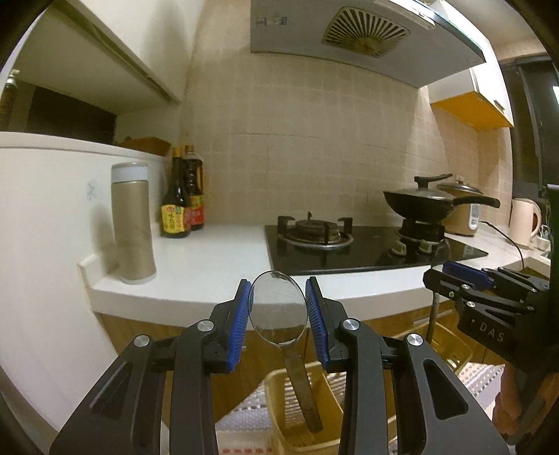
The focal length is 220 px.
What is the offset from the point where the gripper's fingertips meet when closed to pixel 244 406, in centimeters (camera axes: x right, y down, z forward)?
(-4.7, 19.7, 8.5)

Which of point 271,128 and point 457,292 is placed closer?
point 457,292

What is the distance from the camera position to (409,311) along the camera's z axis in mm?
339

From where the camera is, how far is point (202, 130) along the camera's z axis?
0.74 m

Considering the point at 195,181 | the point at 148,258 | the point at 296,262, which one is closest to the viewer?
the point at 148,258

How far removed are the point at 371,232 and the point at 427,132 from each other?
2.314ft

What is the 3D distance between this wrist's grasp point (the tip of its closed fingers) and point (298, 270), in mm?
268

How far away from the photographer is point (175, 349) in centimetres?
6.3

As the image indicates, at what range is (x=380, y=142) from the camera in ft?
2.74

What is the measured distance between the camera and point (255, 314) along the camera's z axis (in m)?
0.12

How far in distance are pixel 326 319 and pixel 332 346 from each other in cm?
1.6

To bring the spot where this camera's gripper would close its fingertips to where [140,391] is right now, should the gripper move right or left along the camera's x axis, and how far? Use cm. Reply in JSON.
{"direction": "left", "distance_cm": 4.3}

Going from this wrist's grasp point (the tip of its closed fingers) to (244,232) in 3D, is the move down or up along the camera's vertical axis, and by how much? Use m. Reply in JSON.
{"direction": "up", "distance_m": 0.034}

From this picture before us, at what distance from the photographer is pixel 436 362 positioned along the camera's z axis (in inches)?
1.92

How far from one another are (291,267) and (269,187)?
49.8 centimetres

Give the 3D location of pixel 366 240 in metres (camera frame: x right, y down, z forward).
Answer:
(0.260, 0.024, 0.606)

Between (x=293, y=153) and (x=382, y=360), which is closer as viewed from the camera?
(x=382, y=360)

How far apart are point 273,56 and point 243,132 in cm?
39.3

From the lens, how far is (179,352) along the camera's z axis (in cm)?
6.1

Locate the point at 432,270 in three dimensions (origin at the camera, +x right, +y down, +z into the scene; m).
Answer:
(0.132, 0.033, 0.150)

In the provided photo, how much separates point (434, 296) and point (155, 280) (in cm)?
39.4

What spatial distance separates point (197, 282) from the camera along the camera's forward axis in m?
0.33

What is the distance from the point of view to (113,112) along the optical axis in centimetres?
59.7

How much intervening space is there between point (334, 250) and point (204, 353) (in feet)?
1.55

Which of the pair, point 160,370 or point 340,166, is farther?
point 340,166

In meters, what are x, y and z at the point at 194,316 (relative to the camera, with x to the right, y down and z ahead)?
(-0.124, 0.123, 0.281)

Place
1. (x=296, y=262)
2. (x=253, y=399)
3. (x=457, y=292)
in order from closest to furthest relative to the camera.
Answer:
(x=457, y=292)
(x=253, y=399)
(x=296, y=262)
